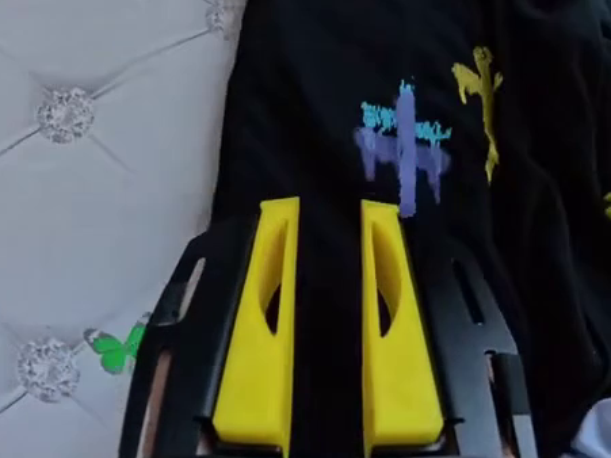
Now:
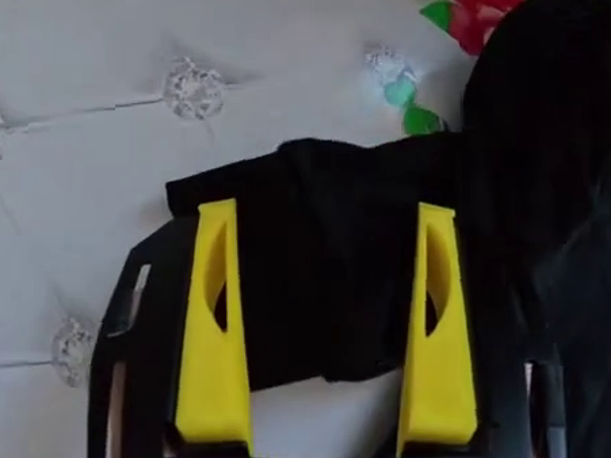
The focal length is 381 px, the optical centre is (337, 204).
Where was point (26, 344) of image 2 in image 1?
[19, 130]
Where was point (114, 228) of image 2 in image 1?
[75, 24]
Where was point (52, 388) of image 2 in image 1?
[43, 156]
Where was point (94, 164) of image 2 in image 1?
out of view
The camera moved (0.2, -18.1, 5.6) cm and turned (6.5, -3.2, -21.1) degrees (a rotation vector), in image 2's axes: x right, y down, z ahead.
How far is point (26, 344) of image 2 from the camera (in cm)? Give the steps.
Same point in image 1: (19, 130)
Lens distortion: too large to triangulate
Depth by eye ≈ 16.8 cm
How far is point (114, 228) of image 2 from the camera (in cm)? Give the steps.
Same point in image 1: (75, 24)
Lens distortion: too large to triangulate
Depth by eye ≈ 19.8 cm
